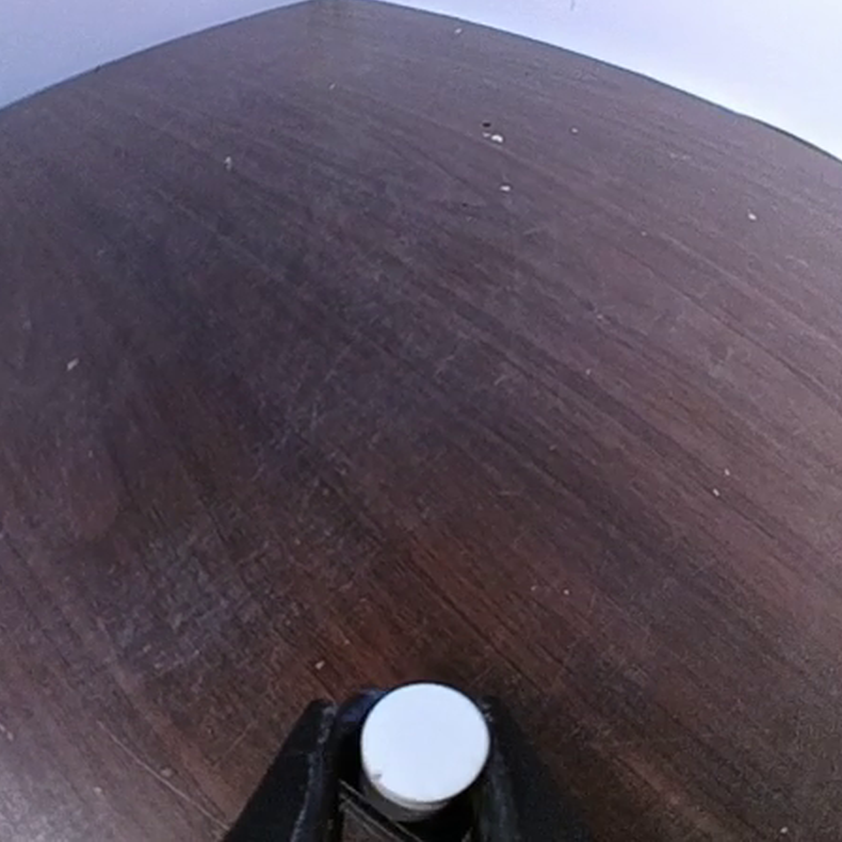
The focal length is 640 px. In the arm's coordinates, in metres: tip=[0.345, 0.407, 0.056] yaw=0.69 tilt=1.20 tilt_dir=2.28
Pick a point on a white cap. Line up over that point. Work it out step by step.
White cap: at (426, 737)
Where the gripper would land: (405, 727)
Gap right in the picture: about 0.003 m
Gap up in the picture: about -0.008 m
Picture right, in the arm's axes = (cos(yaw), sin(yaw)) = (cos(0.69), sin(0.69)) = (0.771, 0.637)
Picture up, in the arm's axes = (-sin(yaw), cos(yaw)) = (-0.637, 0.771)
Move = gap right * picture right + gap up * picture up = 0.003 * (0.771, 0.637) + (-0.008) * (-0.637, 0.771) = (0.007, -0.004) m
Goal = tip + move = (0.345, 0.407) + (0.007, -0.004) = (0.352, 0.403) m
Length of the move = sqrt(0.007^2 + (-0.004)^2) = 0.008 m
Lined up before moving (within 0.02 m)? 0.008 < 0.02, so yes
